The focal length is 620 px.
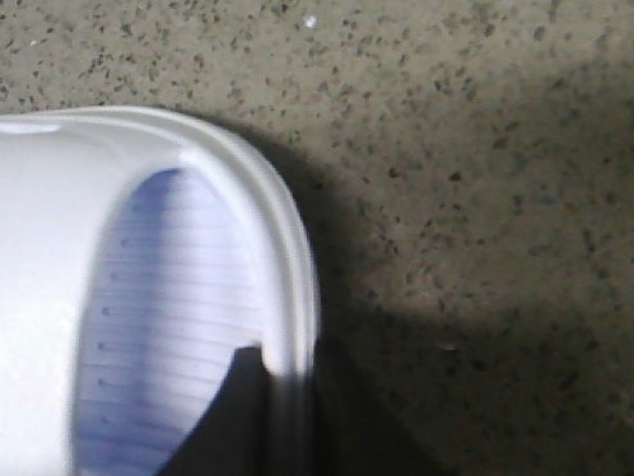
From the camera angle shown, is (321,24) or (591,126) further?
(321,24)

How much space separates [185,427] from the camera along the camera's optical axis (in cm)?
13.2

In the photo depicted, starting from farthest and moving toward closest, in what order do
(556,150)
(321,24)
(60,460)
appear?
(321,24) → (556,150) → (60,460)

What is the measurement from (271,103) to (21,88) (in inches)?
3.27

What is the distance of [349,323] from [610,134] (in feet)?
0.225

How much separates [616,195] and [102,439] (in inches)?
4.65

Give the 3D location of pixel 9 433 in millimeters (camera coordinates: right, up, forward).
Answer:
(-58, -37, 117)

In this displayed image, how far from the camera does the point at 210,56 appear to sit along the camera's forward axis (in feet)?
0.546

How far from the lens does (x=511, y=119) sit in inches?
5.50

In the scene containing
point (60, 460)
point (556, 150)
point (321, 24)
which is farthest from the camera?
point (321, 24)

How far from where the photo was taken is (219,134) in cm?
14.4

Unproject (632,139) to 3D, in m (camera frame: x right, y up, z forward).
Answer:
(0.065, 0.020, 0.132)

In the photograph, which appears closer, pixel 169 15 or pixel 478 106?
pixel 478 106

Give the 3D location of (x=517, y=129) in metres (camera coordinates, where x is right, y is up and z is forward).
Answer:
(0.044, 0.024, 0.139)

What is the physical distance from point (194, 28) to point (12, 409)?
0.349 ft

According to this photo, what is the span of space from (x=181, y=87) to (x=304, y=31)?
0.037m

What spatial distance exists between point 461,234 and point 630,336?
3.8 cm

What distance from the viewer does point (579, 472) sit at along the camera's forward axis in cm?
12.7

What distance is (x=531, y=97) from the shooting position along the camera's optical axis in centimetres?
13.9

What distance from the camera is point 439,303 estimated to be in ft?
0.456

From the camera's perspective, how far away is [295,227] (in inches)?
4.85

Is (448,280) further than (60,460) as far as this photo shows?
Yes

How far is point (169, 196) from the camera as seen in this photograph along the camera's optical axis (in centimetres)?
13.6
